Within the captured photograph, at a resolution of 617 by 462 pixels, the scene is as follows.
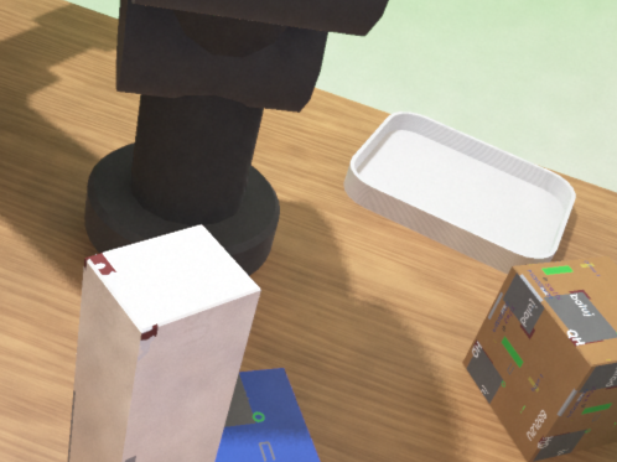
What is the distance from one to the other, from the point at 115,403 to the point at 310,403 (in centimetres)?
21.7

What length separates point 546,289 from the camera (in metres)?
0.480

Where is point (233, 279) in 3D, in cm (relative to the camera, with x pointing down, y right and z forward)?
(1.6, -2.5, 28.2)

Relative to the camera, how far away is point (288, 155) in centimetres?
68.7

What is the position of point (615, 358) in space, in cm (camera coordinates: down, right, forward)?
(6.9, 16.5, 44.6)

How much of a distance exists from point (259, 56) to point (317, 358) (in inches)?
7.39

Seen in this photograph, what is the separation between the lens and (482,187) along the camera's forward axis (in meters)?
0.713

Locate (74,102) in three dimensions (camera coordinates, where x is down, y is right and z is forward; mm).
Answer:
(-104, -188, 674)

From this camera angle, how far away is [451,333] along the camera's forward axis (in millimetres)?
563

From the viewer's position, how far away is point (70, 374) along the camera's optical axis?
462mm

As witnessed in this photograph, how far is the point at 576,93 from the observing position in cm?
250.3

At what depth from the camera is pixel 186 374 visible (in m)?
0.286

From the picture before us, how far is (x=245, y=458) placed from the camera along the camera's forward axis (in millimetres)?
412

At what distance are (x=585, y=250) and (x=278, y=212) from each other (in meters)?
0.272

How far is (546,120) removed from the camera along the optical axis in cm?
231.4
